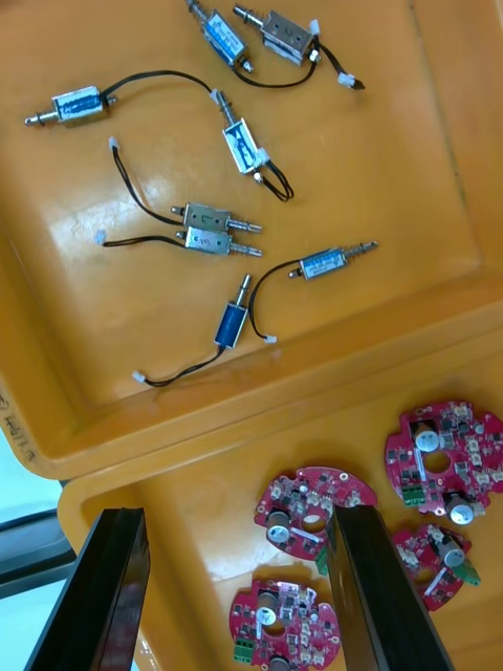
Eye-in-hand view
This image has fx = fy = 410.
Need to know the nearer one: the boards near [299, 509] or the spot at pixel [479, 145].
A) the boards near [299, 509]
B) the spot at pixel [479, 145]
Answer: B
Need to know the nearer one: the spot at pixel [357, 40] or the spot at pixel [152, 533].
A) the spot at pixel [357, 40]
B) the spot at pixel [152, 533]
Answer: A
Camera-to-spot at pixel [313, 86] range?
A) 0.123 metres
B) 0.262 metres
Answer: B
Judge whether the spot at pixel [428, 173] lies more than 0.55 metres away from the camera.
A) Yes
B) No
Answer: B
i need the depth for the spot at pixel [239, 65]
A) 0.528 metres
B) 0.369 metres
C) 0.259 metres
Answer: C
distance from camera to the spot at pixel [44, 230]?
A) 0.103 metres
B) 0.282 metres
C) 0.171 metres
Answer: B
